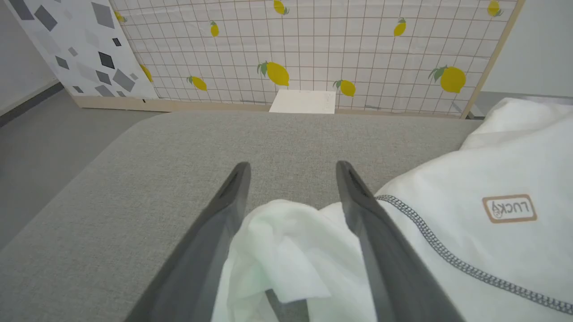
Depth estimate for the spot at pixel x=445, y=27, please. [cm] 61.3 cm
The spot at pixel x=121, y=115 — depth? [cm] 108.5 cm
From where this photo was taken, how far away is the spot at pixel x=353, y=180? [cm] 9.2 cm
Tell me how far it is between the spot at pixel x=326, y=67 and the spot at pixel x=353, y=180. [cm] 74.9 cm
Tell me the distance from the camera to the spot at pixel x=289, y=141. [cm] 29.1 cm
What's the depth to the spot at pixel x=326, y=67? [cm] 76.5 cm
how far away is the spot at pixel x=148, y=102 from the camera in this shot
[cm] 103.5 cm
